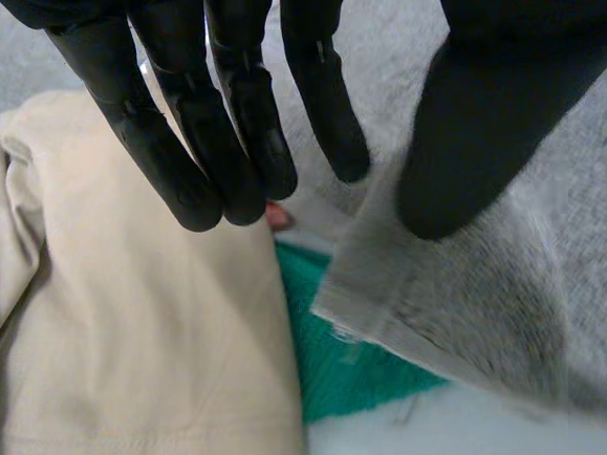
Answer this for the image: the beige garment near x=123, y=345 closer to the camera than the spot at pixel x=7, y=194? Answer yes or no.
yes
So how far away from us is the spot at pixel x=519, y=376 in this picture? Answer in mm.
129 mm
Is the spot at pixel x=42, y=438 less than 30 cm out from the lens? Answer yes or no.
yes
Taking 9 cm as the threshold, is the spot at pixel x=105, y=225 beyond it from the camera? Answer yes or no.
yes
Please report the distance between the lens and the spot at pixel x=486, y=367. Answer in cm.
13 cm
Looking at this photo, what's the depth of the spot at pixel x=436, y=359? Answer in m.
0.13 m
